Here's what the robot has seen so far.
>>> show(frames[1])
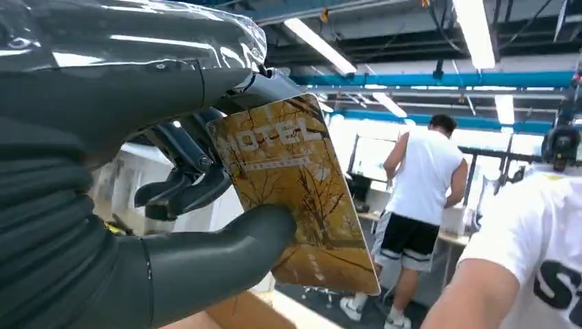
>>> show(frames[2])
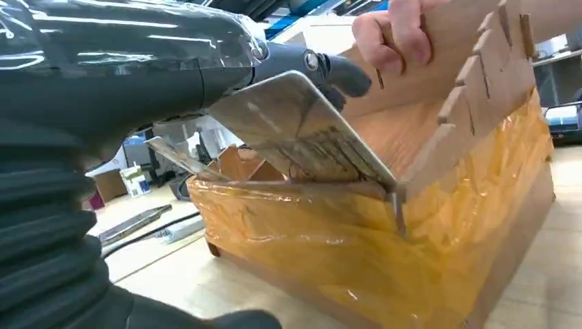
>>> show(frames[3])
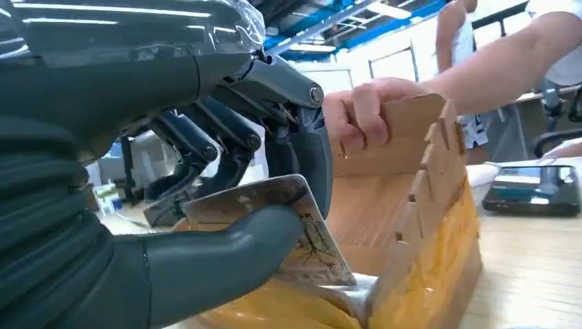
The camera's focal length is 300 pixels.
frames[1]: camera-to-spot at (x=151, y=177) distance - 1015 mm.
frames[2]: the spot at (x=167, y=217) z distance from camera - 515 mm.
